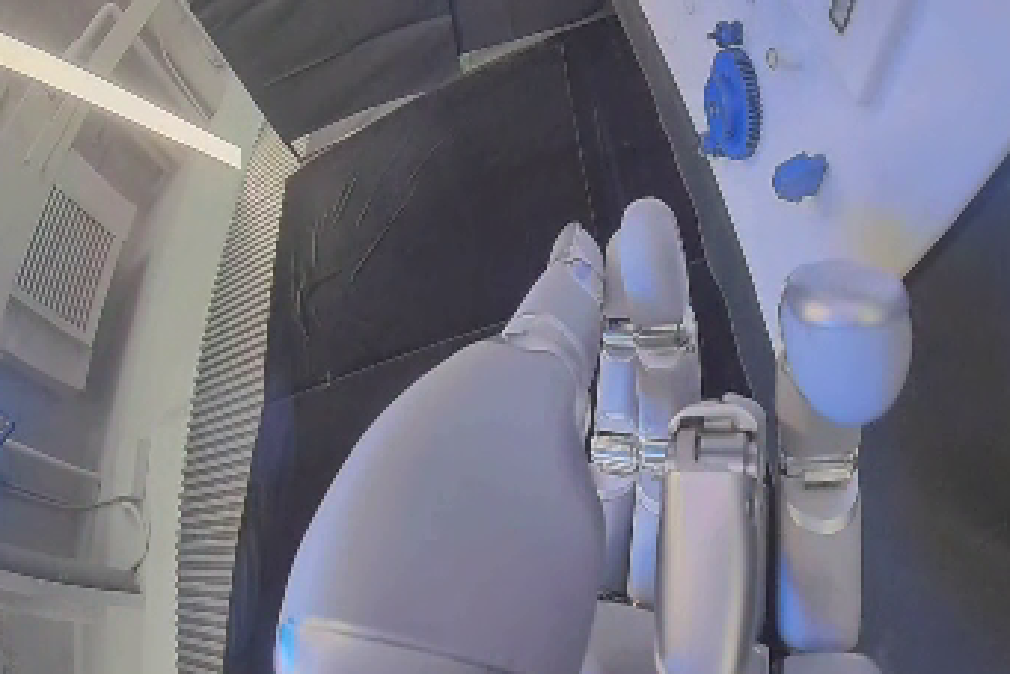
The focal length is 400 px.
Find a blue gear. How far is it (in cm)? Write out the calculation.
Pixel: (729, 96)
Endpoints: (730, 158), (738, 22)
Size in the image = sqrt((738 - 730)^2 + (158 - 22)^2) = 136 px
Physical size ≈ 7.3 cm
Depth = focal length * physical size / size in the image = 400 * 7.3 / 136 = 21.5 cm
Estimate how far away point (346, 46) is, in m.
1.057
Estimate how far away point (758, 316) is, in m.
0.268
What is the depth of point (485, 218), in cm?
99.6
